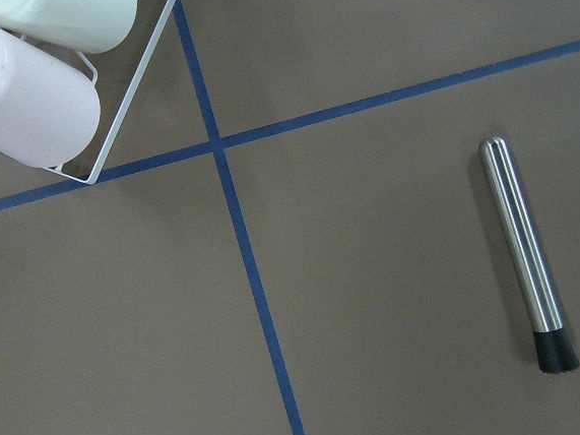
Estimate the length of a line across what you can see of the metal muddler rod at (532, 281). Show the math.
True size: about 20.7 cm
Endpoints: (486, 139), (561, 371)
Size in pixels = sqrt((561 - 486)^2 + (371 - 139)^2) = 244 px
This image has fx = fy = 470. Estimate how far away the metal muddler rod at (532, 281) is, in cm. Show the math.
Depth = focal length * true size / size in pixels = 470 * 20.7 / 244 = 39.9 cm
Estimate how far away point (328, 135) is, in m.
0.427
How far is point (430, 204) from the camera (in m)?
0.427
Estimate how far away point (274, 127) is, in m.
0.425
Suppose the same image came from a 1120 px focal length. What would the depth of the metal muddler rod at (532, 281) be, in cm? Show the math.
Depth = focal length * true size / size in pixels = 1120 * 20.7 / 244 = 95.0 cm
